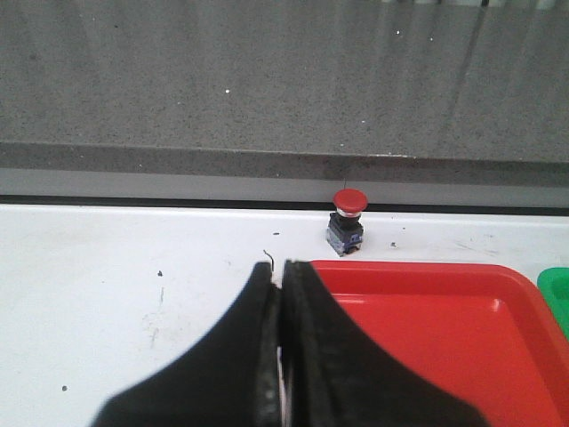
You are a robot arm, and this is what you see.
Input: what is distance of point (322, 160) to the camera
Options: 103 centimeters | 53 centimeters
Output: 53 centimeters
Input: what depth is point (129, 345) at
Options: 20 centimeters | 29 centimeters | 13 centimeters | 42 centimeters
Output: 42 centimeters
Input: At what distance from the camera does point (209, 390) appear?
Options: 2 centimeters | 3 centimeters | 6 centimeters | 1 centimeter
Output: 6 centimeters
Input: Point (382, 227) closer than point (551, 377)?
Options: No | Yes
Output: No
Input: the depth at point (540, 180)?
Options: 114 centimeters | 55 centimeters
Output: 55 centimeters
